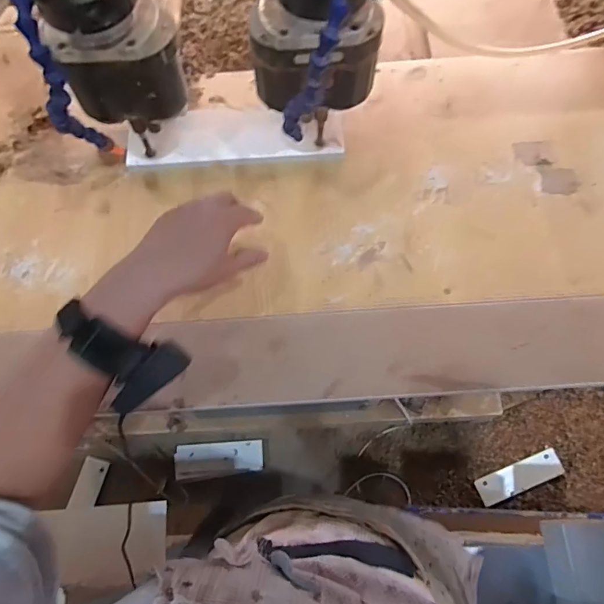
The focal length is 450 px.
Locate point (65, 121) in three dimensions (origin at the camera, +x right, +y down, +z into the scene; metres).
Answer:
(-0.199, -0.150, 0.394)

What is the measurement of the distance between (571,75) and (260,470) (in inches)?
49.91

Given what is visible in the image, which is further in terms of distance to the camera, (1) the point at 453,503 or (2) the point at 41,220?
(1) the point at 453,503

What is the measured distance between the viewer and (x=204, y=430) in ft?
4.73

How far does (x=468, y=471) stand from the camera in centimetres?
146.6

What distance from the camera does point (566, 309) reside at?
0.52 metres

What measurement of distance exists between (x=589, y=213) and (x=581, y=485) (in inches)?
50.27

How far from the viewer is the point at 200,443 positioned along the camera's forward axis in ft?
4.79

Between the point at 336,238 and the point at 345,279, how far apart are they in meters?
0.05

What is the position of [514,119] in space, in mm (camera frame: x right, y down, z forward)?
(282, -239, 635)

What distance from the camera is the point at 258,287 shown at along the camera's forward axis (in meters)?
0.52

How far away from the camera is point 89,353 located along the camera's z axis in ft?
1.08

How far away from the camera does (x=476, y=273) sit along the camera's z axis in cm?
52.5

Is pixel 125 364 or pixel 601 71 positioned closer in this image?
pixel 125 364

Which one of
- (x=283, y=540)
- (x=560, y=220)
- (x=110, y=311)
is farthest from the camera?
(x=560, y=220)

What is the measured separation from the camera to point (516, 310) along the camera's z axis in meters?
0.51

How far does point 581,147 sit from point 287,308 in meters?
0.42

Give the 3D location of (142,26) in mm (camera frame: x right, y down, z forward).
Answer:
(-145, -246, 433)

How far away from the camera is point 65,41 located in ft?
1.45

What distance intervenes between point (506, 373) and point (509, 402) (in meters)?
1.21

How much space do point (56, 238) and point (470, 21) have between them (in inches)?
25.45

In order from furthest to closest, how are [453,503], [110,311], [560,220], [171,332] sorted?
1. [453,503]
2. [560,220]
3. [171,332]
4. [110,311]

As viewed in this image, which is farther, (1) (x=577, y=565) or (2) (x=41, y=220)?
(1) (x=577, y=565)
